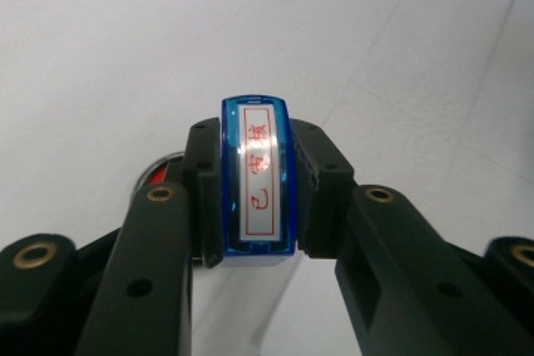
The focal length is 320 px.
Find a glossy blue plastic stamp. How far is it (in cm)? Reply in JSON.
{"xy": [258, 143], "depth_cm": 9.8}
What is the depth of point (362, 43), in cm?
27.0
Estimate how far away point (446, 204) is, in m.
0.211
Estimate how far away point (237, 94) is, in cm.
23.2
